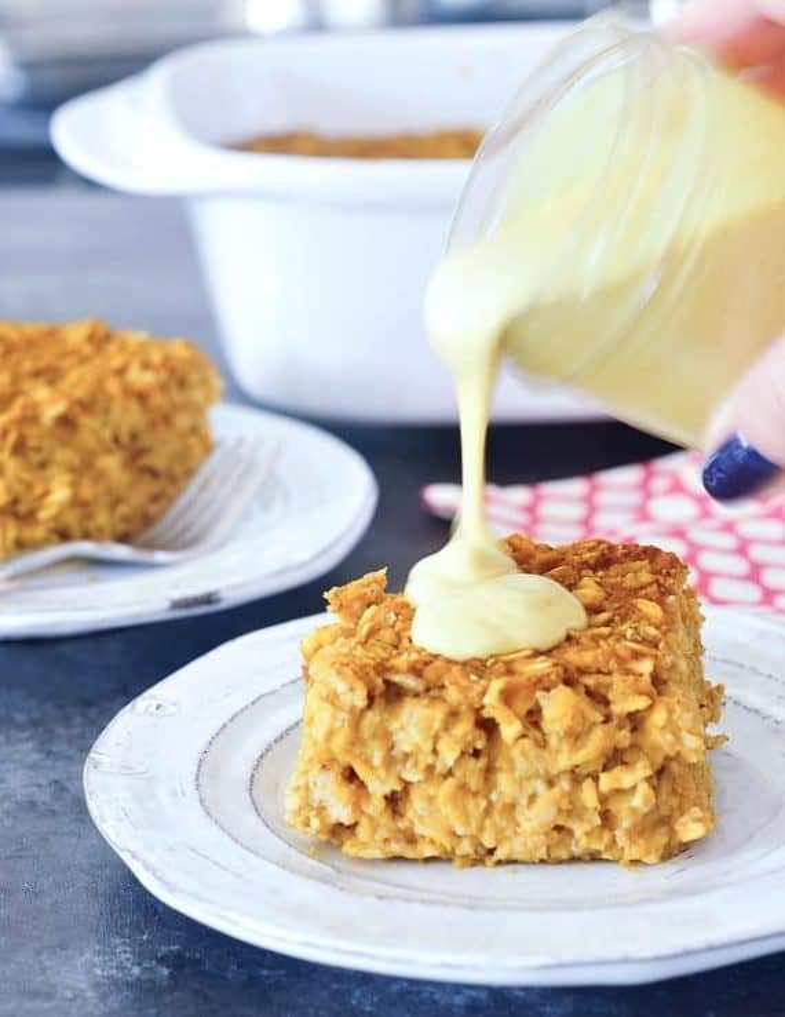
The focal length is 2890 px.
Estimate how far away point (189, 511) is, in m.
0.978
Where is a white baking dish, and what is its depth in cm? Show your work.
Pixel: (317, 215)
Edges: (197, 46), (519, 418)
Apparent size = √((519 − 197)² + (418 − 46)²) = 492 px
Real size ≈ 18.0 cm
Distance = focal length × real size ÷ apparent size = 2890 × 18.0 ÷ 492 = 105.7 cm
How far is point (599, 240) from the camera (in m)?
0.700
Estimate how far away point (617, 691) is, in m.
0.684
